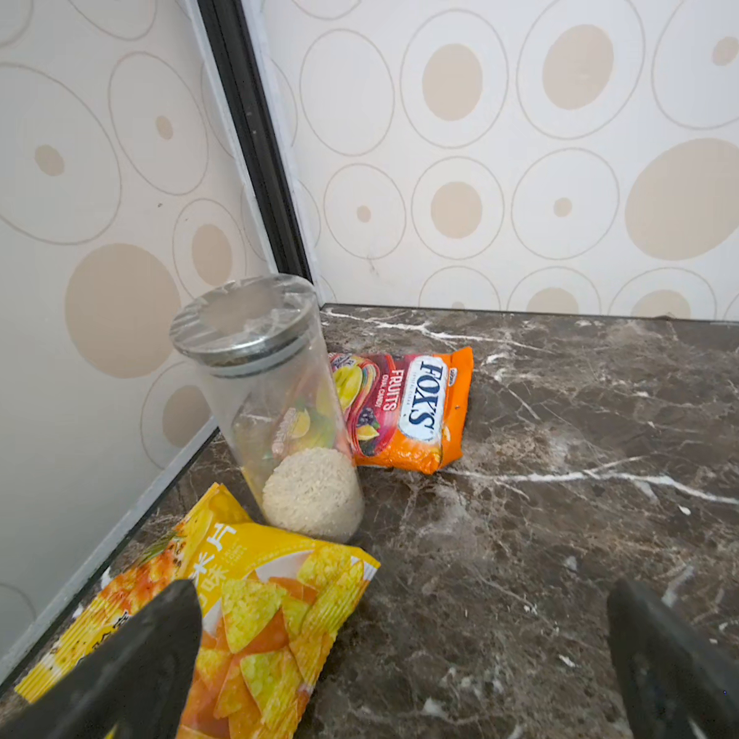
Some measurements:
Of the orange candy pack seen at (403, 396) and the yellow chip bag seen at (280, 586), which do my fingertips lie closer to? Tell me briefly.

I'd say the yellow chip bag.

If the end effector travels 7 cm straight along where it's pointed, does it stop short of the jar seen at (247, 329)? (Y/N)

Y

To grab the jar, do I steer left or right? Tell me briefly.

Left, judging by the image.

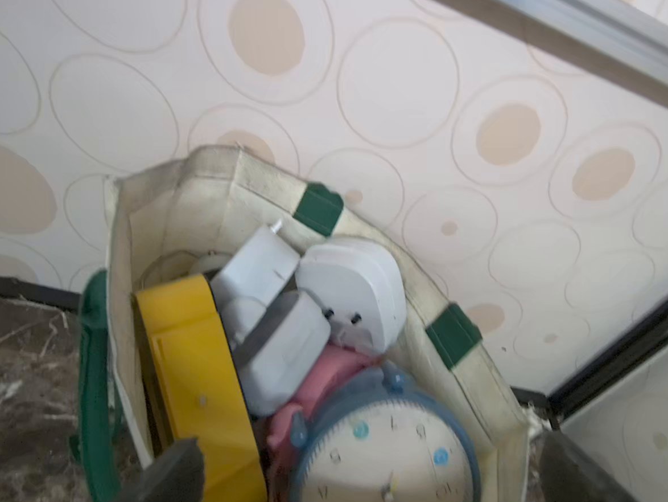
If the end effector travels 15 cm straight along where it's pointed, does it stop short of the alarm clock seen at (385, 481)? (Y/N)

N

